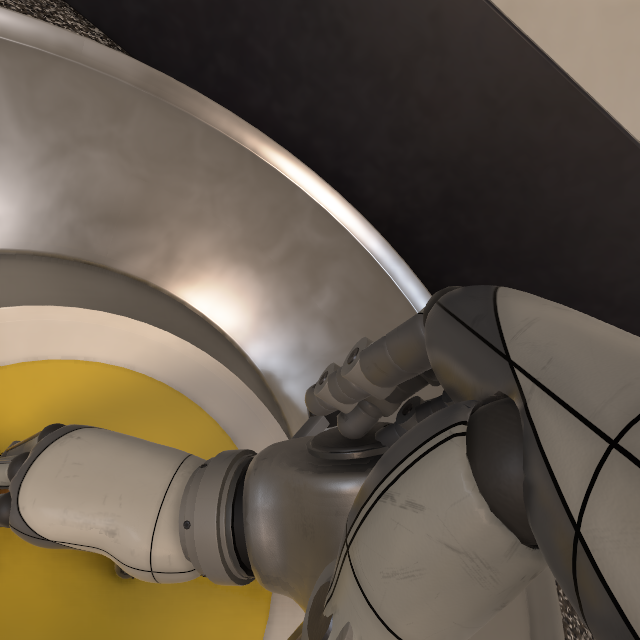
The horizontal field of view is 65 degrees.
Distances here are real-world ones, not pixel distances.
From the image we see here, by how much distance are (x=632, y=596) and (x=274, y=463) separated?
0.192 meters

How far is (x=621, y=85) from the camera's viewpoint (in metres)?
1.121

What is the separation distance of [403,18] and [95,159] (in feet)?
1.592

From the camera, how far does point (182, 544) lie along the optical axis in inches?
9.60

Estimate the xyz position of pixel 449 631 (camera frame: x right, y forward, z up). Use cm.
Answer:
(2.2, 8.6, -5.3)

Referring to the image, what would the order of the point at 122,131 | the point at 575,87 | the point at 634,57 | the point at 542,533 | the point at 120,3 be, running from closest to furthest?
the point at 542,533
the point at 122,131
the point at 575,87
the point at 120,3
the point at 634,57

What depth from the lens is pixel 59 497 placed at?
0.832ft

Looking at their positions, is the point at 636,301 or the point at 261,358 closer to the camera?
the point at 261,358

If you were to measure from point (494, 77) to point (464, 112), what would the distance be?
0.061 meters

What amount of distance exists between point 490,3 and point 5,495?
0.785m

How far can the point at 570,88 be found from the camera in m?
0.718

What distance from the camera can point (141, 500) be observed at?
0.255 meters

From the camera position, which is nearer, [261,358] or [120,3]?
[261,358]

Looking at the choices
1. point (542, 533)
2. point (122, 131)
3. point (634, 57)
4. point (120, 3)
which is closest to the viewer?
point (542, 533)

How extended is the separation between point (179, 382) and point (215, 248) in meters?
0.186

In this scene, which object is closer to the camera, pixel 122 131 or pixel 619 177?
pixel 122 131

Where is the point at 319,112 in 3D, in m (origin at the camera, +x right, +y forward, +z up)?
(-0.001, 0.836, 0.343)

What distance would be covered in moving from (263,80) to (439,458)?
865 millimetres

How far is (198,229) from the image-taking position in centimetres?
59.4

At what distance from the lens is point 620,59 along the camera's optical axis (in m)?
1.096

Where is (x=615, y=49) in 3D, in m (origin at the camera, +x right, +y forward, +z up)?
(0.636, 1.089, 0.582)

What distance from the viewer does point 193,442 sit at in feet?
1.501

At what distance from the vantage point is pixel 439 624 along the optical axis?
0.085m
